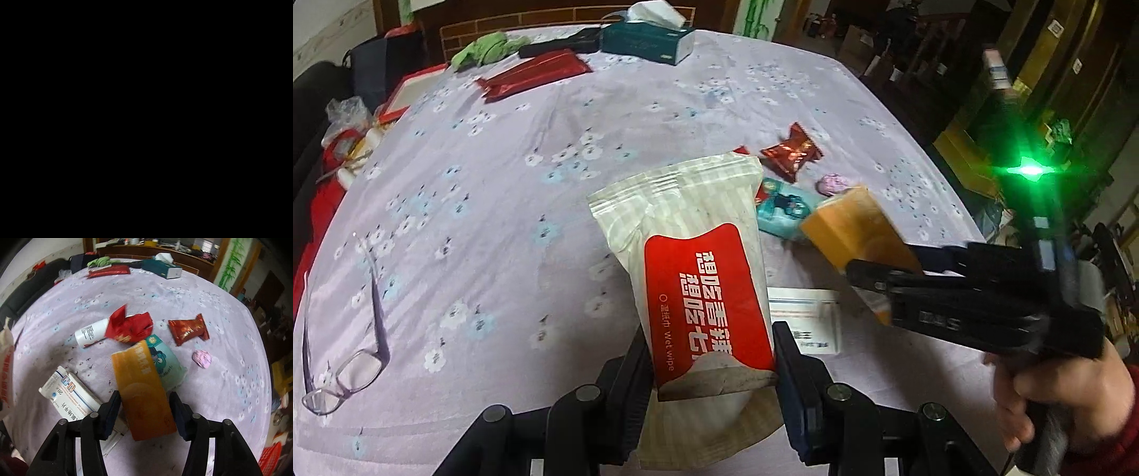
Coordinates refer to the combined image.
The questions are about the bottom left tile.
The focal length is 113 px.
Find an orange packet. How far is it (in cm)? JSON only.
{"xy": [142, 392], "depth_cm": 10.3}
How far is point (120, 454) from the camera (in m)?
0.103
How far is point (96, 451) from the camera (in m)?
0.044
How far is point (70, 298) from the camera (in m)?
0.231
